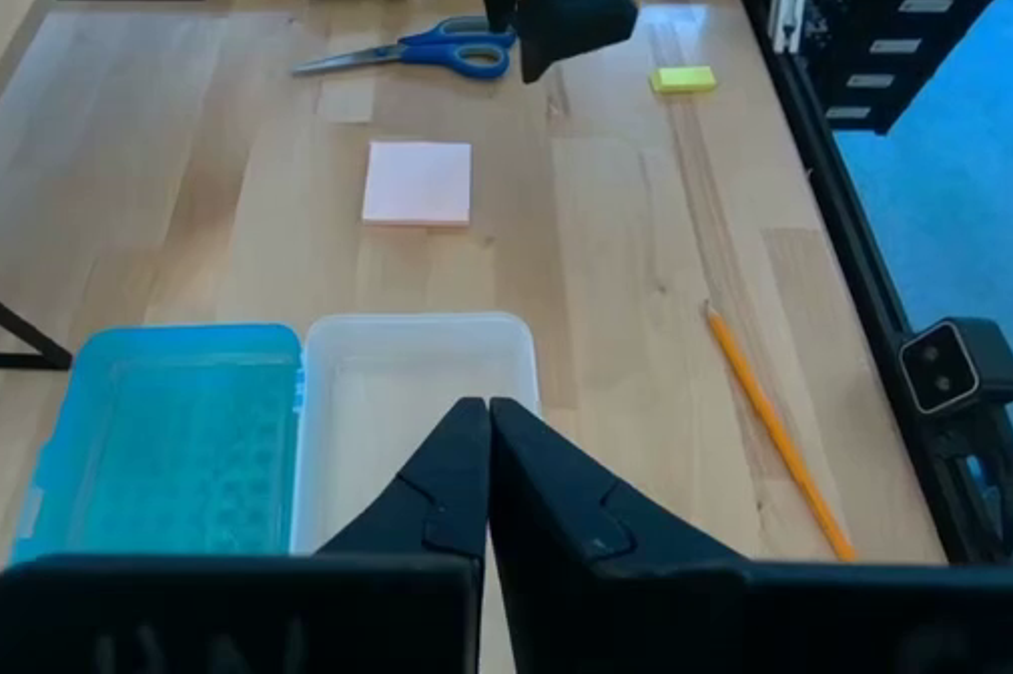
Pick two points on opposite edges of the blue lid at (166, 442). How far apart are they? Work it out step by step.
Physical size ≈ 13.5 cm
Edge pixels: (45, 446), (296, 438)
Size in the image = √((296 - 45)² + (446 - 438)²) = 251 px
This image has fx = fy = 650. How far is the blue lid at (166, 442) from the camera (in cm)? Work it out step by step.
Depth = focal length · physical size / size in the image = 650 · 13.5 / 251 = 35.0 cm
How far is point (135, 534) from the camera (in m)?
0.353
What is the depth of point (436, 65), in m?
0.556
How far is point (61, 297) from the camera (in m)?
0.442
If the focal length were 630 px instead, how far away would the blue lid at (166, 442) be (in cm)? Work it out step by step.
Depth = focal length · physical size / size in the image = 630 · 13.5 / 251 = 33.9 cm
